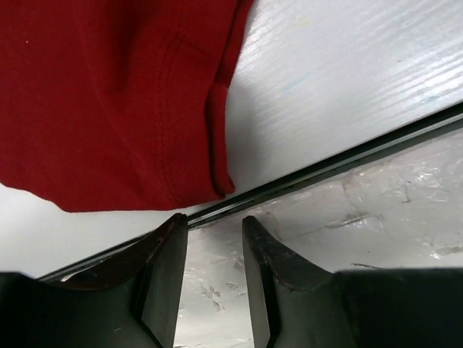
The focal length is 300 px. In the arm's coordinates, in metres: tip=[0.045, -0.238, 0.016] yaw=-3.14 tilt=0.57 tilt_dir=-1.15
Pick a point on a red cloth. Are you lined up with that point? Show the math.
Red cloth: pixel (101, 95)
Going straight down, the gripper lands at: (216, 216)
Error right in the picture ≈ -0.046 m
Error up in the picture ≈ 0.060 m
Picture right, in the arm's axes = (cos(yaw), sin(yaw)) = (cos(-3.14), sin(-3.14)) = (-1.000, -0.002)
Picture up, in the arm's axes = (-sin(yaw), cos(yaw)) = (0.002, -1.000)
Move = error right · picture right + error up · picture up = -0.046 · (-1.000, -0.002) + 0.060 · (0.002, -1.000) = (0.046, -0.060) m
Goal = tip + move = (0.045, -0.238) + (0.046, -0.060) = (0.091, -0.298) m
Distance to move = √(0.046² + (-0.060)²) = 0.076 m
Lined up (within 0.02 m)? 0.076 ≥ 0.02, so no
